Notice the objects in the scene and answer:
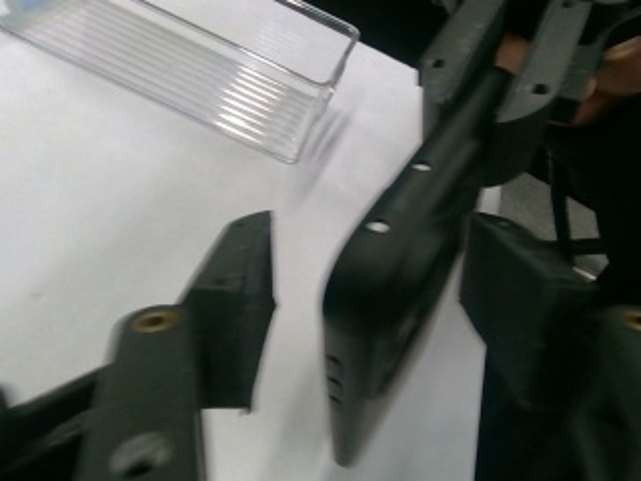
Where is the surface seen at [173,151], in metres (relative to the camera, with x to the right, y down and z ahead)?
(-0.103, -0.062, 0.304)

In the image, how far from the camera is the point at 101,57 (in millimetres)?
335

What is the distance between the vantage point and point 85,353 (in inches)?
8.32

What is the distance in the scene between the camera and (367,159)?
1.202ft

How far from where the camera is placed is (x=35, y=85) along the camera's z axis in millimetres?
300

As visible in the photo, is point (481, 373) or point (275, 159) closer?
point (481, 373)

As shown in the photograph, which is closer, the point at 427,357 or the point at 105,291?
the point at 105,291

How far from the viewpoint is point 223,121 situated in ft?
1.103

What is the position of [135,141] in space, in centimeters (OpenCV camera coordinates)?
(-12.7, -6.8, 29.9)

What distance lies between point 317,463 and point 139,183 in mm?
198

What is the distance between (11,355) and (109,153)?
0.140 meters

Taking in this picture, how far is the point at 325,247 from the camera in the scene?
0.297 m

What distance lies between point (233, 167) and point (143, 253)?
0.095 meters

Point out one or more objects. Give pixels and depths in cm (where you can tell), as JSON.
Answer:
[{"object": "tray", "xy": [191, 69], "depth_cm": 36.0}, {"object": "case", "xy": [391, 271]}]

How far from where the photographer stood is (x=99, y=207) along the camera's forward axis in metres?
0.261

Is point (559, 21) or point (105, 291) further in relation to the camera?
point (105, 291)

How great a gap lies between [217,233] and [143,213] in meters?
0.046

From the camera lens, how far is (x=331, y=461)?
0.217 m
